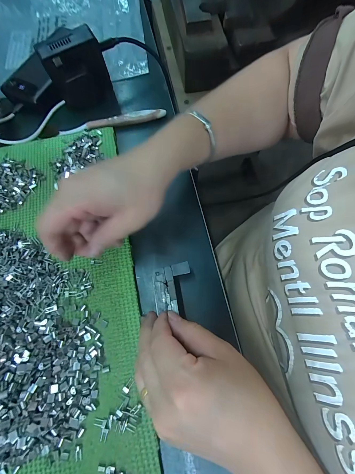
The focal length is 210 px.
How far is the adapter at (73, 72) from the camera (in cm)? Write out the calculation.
Endpoints: (61, 29), (102, 105)
True size ≈ 12.2 cm
Size in pixels = √((102 − 61)² + (105 − 29)²) = 86 px
Depth = focal length × true size ÷ size in pixels = 210 × 12.2 ÷ 86 = 29.8 cm
